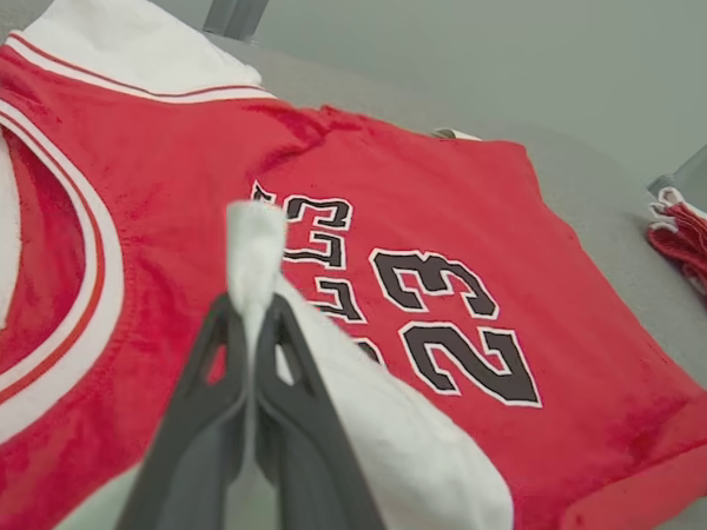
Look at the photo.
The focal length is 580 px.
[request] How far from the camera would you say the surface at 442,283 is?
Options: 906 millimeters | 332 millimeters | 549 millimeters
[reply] 332 millimeters
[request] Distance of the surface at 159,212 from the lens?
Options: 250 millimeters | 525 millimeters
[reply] 250 millimeters
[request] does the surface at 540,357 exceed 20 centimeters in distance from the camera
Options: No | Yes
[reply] Yes
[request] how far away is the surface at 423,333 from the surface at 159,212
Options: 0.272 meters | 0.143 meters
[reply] 0.143 meters
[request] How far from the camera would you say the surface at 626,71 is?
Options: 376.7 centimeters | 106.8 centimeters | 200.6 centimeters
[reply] 106.8 centimeters
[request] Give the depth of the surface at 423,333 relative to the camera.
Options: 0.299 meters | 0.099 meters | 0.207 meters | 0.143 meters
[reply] 0.299 meters
